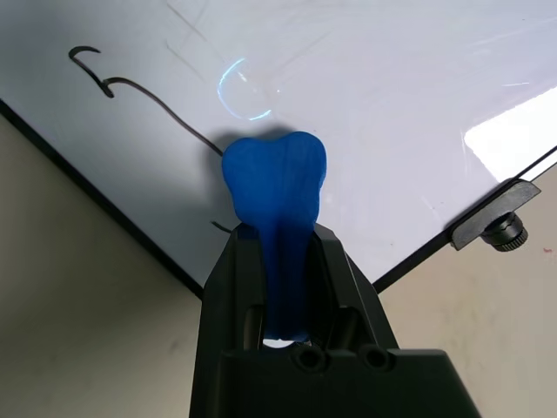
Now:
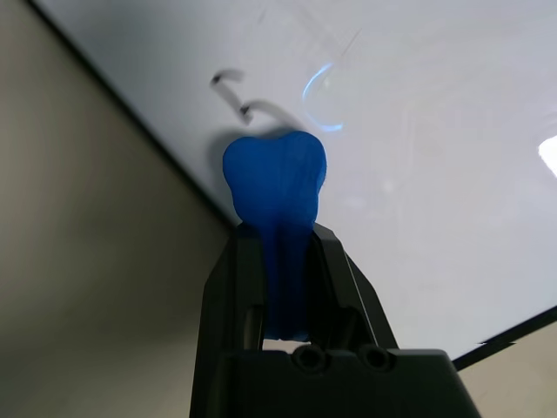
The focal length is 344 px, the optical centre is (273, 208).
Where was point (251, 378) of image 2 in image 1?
on the gripper
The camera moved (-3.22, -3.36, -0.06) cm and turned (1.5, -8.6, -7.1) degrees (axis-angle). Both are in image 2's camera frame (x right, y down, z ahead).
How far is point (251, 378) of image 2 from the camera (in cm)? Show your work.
Match in image 1: it moves with the camera, so can't triangulate
Depth by eye ≈ 6.1 cm
